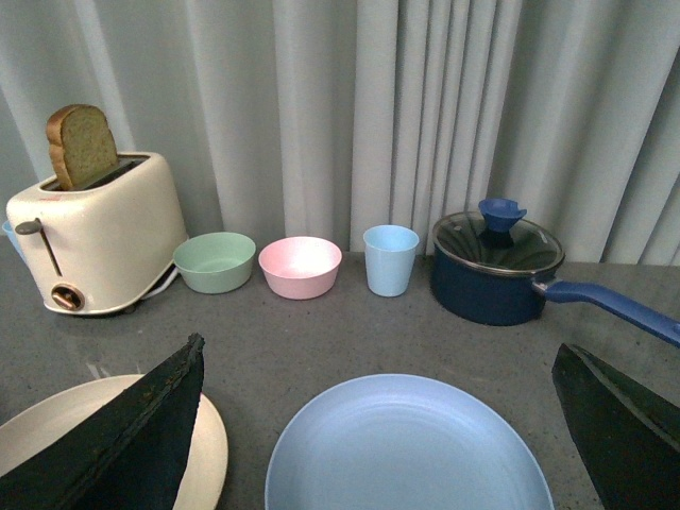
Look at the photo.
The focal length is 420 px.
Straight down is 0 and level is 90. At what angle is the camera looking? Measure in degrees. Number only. 60
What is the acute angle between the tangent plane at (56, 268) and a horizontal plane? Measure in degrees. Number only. 90
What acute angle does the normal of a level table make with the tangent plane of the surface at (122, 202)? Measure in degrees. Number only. 7
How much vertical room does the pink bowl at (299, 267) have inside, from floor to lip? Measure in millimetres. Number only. 41
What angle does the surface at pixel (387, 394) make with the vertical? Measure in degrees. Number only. 49
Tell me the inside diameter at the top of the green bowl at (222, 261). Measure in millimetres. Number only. 111
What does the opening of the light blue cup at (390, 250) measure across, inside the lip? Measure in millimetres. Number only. 74
